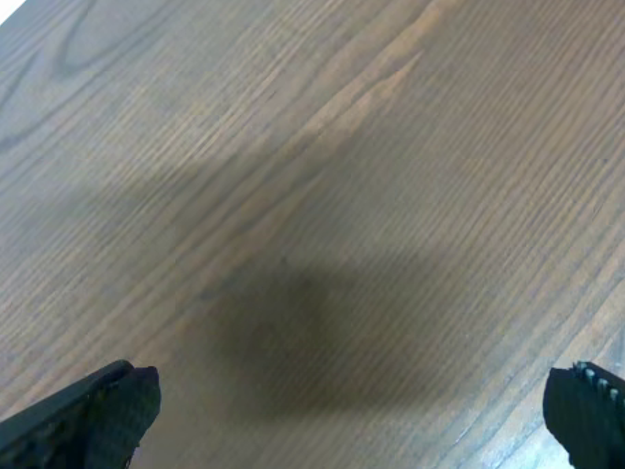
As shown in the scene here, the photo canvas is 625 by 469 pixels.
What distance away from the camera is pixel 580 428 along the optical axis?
0.275ft

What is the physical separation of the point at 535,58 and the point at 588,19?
0.042 m

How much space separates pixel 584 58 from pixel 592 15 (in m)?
0.033

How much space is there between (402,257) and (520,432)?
0.104 meters

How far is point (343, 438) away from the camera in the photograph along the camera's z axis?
224 millimetres

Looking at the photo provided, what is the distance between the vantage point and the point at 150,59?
354 mm

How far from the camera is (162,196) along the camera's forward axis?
1.005 ft

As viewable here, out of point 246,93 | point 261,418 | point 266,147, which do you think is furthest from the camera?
point 246,93

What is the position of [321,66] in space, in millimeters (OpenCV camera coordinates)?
(7, -115, 305)

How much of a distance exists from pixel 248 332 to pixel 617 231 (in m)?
0.206

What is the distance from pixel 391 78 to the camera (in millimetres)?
286

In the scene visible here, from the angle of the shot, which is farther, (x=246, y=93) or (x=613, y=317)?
(x=246, y=93)

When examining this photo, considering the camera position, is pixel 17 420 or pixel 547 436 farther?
pixel 547 436

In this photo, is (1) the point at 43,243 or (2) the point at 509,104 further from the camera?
(1) the point at 43,243

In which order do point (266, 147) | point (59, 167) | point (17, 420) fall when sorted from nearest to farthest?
point (17, 420) < point (266, 147) < point (59, 167)

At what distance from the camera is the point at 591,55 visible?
25.1 centimetres

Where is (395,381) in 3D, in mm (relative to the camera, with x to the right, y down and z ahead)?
(43, 75, 225)

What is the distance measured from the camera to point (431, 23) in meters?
0.291

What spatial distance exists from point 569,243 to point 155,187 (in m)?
0.258

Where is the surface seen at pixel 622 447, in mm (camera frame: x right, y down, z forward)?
(53, 36, 71)

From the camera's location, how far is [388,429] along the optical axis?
21.9 centimetres

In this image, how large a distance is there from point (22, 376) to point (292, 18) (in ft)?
0.978

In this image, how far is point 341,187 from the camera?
27.0cm
